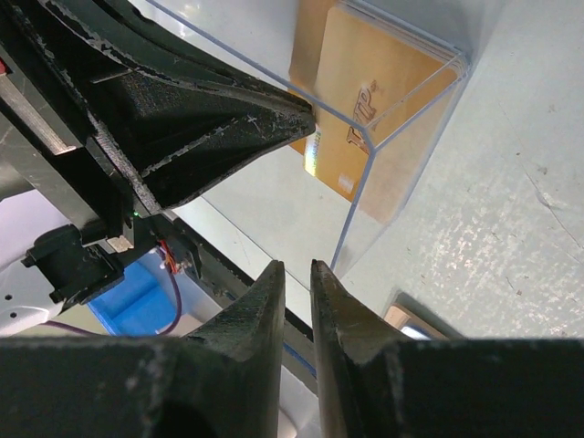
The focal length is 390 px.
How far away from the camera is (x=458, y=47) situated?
0.13 meters

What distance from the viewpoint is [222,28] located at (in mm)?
212

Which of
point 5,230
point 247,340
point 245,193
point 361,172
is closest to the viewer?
point 247,340

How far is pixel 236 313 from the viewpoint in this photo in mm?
92

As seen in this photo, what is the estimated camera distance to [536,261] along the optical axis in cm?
15.9

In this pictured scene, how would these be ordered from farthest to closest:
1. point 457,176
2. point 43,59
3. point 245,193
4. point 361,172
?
point 245,193 → point 361,172 → point 457,176 → point 43,59

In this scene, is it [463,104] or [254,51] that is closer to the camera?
[463,104]

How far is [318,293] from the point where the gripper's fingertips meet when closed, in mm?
44

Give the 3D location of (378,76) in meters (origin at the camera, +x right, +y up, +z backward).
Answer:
(0.033, 0.054, -0.149)

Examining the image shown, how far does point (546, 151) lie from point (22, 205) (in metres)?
0.81

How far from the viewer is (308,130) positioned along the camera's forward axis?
7.05 inches

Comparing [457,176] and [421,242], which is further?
[421,242]

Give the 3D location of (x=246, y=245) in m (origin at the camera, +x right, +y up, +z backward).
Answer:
(-0.041, -0.025, -0.359)

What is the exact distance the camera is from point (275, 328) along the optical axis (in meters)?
0.09

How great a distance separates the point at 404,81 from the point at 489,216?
6.8 cm

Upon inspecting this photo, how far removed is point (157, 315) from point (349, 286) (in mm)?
544

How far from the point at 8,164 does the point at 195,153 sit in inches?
2.55

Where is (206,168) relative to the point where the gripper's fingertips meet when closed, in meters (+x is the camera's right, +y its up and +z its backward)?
(-0.040, 0.040, -0.025)

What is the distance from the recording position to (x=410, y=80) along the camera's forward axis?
0.464 ft

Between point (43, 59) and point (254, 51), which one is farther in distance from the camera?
point (254, 51)

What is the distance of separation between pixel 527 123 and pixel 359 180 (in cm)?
7.4

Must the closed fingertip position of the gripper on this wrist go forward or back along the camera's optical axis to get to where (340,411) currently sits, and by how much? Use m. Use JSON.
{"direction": "back", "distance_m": 0.095}

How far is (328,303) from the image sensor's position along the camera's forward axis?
0.319ft

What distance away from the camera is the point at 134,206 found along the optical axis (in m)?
0.16

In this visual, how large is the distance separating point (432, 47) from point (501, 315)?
13.1 cm

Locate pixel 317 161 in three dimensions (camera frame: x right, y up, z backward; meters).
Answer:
(0.013, 0.030, -0.205)

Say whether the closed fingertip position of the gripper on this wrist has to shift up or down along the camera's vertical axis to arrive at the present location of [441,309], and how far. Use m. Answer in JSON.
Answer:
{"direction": "down", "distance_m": 0.034}
